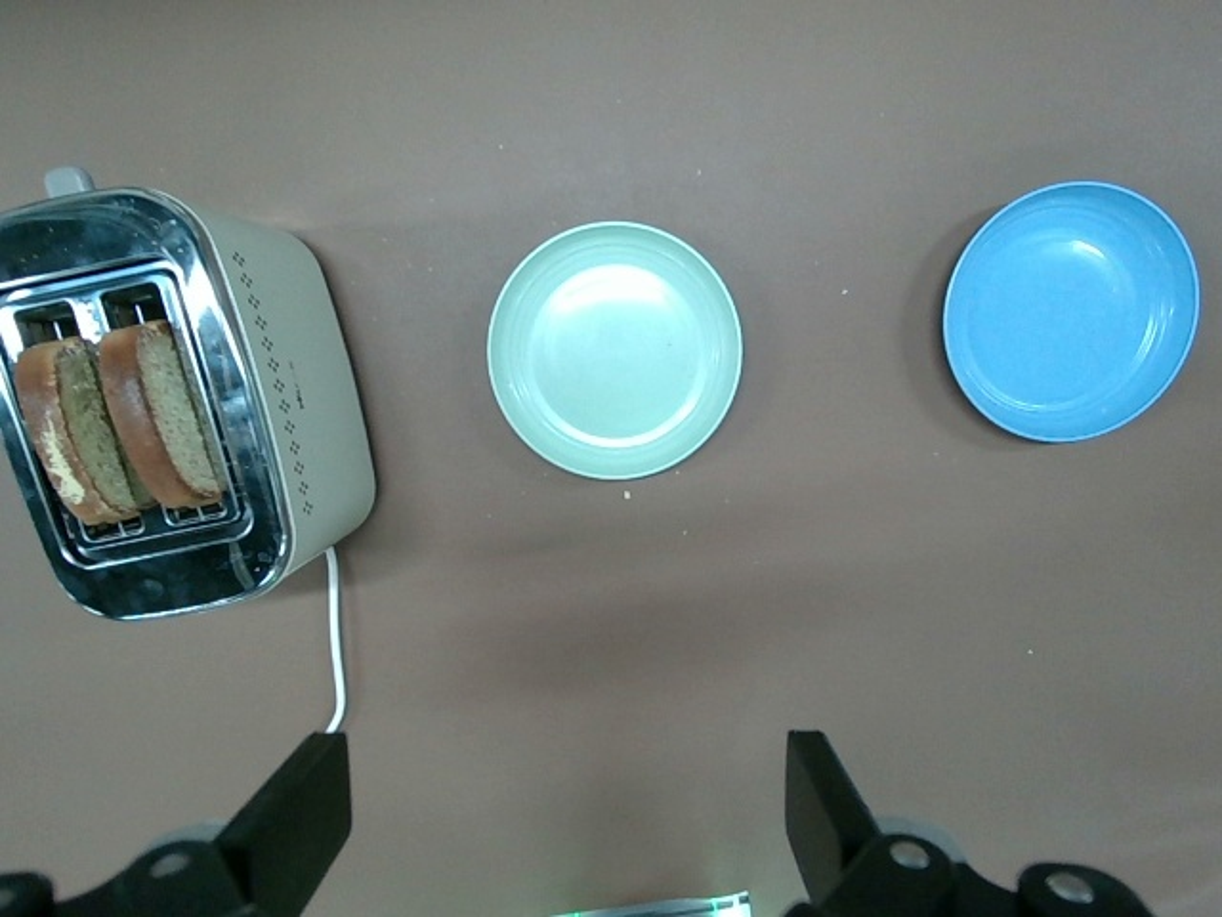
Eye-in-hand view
Determine the physical width of the pale green plate seen at (615,350).
(a) 0.198 metres
(b) 0.337 metres
Answer: (a)
farther from camera: the pale green plate seen at (615,350) or the beige toaster?
(a) the pale green plate
(b) the beige toaster
Answer: (a)
Give me the depth of the blue plate seen at (1070,308).
(a) 0.333 metres
(b) 0.583 metres
Answer: (b)
Tell me how far it is between the beige toaster seen at (296,381) and the pale green plate seen at (615,350).
(a) 0.057 metres
(b) 0.237 metres
(c) 0.117 metres
Answer: (b)
